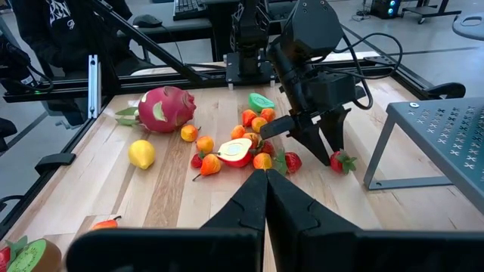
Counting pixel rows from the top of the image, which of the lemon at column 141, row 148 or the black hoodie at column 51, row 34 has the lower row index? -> The black hoodie
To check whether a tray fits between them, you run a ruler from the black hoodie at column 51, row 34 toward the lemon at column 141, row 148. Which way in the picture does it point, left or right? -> Right
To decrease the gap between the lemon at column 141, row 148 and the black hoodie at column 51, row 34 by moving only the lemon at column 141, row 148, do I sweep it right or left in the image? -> Left
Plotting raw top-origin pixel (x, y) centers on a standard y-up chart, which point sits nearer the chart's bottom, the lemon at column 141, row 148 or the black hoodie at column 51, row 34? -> The black hoodie
